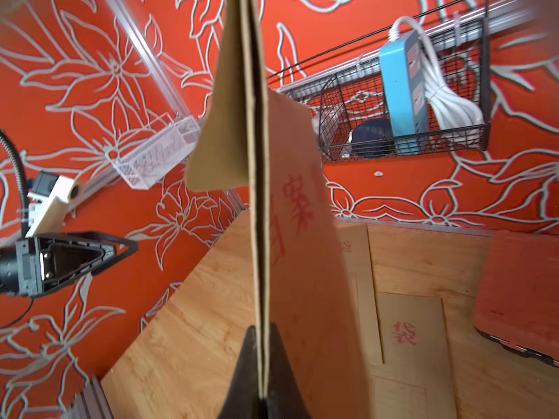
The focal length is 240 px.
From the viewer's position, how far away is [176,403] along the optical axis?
527mm

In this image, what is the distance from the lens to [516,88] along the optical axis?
0.391 m

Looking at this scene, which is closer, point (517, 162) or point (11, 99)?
point (517, 162)

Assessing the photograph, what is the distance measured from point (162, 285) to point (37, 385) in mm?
375

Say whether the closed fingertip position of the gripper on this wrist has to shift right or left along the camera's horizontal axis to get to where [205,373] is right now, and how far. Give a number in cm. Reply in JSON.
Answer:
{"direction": "left", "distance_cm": 17.2}

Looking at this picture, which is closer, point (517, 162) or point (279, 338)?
point (279, 338)

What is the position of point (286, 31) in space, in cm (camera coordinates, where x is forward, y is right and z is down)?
(49.2, 1.3, -35.3)

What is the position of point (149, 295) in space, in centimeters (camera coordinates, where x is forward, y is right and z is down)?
(80.1, -46.2, 28.3)

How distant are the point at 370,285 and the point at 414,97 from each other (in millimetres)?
369

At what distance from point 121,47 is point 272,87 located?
1.683 feet

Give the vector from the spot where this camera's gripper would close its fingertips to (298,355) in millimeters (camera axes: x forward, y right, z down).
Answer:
(2, 14, 7)

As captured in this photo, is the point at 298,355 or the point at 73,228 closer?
the point at 298,355

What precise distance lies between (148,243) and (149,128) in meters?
0.369

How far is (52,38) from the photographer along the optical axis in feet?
1.842

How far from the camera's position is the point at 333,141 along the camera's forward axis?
1.672 ft

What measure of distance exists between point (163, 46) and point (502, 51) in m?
0.801

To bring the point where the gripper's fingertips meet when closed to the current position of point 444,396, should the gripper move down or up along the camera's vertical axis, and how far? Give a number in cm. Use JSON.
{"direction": "down", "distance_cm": 21.2}

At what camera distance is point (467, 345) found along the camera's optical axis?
1.350 feet

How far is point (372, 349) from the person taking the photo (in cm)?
45.6

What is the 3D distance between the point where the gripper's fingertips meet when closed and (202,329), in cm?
65.2

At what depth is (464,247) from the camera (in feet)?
1.741

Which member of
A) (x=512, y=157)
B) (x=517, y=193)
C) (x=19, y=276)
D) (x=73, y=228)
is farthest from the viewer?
(x=73, y=228)

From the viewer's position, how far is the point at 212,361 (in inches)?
22.42

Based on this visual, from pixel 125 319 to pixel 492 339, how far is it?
36.31 inches

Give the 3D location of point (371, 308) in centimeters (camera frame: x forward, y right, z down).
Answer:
(50.9, 19.0, 19.1)

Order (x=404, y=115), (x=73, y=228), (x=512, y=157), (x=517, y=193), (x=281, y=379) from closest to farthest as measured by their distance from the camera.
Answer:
(x=281, y=379), (x=404, y=115), (x=512, y=157), (x=517, y=193), (x=73, y=228)

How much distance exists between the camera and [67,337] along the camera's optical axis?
2.070 ft
